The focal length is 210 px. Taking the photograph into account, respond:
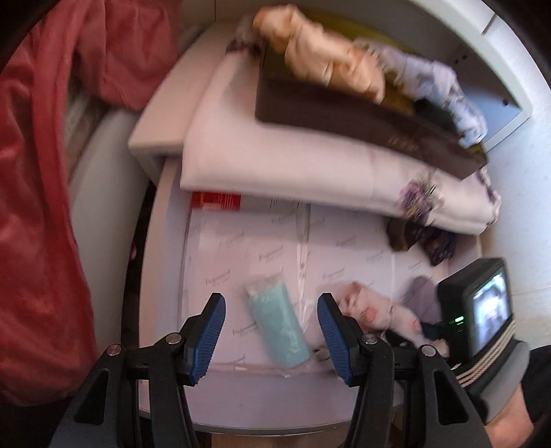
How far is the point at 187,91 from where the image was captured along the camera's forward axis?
0.569 ft

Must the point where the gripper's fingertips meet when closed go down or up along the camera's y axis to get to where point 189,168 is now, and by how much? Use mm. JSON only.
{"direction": "up", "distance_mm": 86}

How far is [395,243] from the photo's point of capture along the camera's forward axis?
0.28 metres

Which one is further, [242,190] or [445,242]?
[445,242]

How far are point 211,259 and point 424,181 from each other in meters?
0.26

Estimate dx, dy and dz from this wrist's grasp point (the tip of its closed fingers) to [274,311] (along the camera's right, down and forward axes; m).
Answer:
(0.003, 0.047, 0.092)

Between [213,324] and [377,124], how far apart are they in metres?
0.19

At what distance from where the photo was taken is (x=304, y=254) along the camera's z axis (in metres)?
0.27

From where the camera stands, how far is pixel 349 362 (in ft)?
0.21

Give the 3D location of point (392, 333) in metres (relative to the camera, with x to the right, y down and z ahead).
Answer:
(0.147, 0.117, 0.208)

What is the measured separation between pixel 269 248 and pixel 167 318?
14.9 centimetres

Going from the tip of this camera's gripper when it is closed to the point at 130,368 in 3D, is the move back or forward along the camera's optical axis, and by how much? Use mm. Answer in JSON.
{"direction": "back", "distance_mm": 75}

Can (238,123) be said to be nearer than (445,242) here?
Yes

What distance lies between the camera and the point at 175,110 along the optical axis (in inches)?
6.43

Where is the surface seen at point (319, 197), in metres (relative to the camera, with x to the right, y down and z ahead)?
(0.038, -0.032, 0.167)

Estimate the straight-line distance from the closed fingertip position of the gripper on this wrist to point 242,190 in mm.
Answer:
80

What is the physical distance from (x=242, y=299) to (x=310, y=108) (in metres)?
0.22

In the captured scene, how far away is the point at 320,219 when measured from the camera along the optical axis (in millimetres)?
288

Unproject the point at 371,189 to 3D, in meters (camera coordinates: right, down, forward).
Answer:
(0.085, -0.041, 0.164)

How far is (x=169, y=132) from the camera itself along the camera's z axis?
6.14 inches

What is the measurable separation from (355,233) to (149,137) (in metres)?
0.28

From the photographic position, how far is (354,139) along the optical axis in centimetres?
16.7

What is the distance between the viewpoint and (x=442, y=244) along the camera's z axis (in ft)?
0.84

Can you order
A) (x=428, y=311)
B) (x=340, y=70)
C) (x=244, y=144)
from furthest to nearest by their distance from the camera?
1. (x=428, y=311)
2. (x=244, y=144)
3. (x=340, y=70)

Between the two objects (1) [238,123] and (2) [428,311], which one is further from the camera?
(2) [428,311]

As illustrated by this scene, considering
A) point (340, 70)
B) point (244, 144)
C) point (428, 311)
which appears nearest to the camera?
point (340, 70)

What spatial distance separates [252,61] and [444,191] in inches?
10.41
